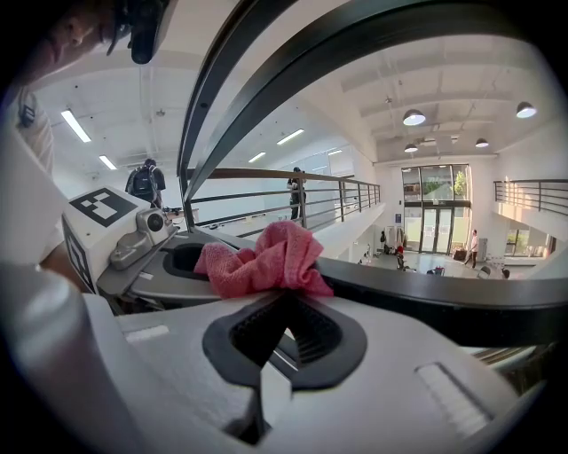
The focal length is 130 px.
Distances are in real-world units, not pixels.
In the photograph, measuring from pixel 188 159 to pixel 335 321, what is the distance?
735 millimetres

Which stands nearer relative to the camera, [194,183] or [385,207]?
[194,183]

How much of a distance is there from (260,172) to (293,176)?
1.438 ft

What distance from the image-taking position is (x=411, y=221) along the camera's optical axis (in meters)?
5.148

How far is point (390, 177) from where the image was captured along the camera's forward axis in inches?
209.58

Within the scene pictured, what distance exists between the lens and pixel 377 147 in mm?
5195

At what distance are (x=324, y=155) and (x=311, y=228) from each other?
394.2 cm

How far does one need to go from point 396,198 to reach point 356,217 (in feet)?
14.769

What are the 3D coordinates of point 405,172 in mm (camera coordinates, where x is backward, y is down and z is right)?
(-4891, -2448, 5441)

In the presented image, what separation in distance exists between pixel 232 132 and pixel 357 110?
5060mm

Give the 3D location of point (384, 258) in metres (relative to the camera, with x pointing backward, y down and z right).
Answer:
(-5.529, 1.622, 4.574)

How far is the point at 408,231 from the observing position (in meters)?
5.302

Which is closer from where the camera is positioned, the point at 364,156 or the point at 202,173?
the point at 202,173

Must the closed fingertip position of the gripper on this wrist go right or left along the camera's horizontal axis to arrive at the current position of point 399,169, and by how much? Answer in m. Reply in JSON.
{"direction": "right", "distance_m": 5.155}

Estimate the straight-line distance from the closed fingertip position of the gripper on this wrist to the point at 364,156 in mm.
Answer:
5813

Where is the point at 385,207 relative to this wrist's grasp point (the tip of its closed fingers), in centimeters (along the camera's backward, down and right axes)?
(-563.1, -91.6, 474.6)

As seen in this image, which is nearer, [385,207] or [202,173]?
[202,173]

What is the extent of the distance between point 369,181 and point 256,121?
6.028 m

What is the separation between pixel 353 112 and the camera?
302.3 centimetres

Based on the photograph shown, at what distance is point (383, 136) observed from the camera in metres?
4.502

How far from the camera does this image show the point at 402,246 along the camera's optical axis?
5.293 m

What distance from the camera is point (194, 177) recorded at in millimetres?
318

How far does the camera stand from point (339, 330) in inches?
3.17

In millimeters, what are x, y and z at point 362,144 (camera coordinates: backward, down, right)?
(-3592, -2536, 2338)
